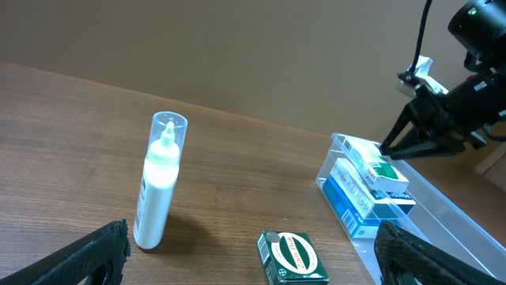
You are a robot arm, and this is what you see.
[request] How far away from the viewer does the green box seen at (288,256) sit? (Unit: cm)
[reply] about 28.1 centimeters
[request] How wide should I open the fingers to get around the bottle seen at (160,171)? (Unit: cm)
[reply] about 2.8 centimeters
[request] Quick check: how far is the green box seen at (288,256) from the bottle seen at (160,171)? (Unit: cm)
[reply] about 16.7 centimeters
